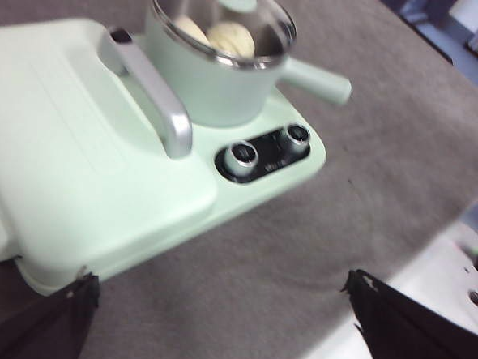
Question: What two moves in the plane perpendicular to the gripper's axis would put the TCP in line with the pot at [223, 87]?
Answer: Left by 0.3 centimeters, up by 4.4 centimeters.

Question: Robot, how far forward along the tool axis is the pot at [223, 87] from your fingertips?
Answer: Around 27.1 centimeters.

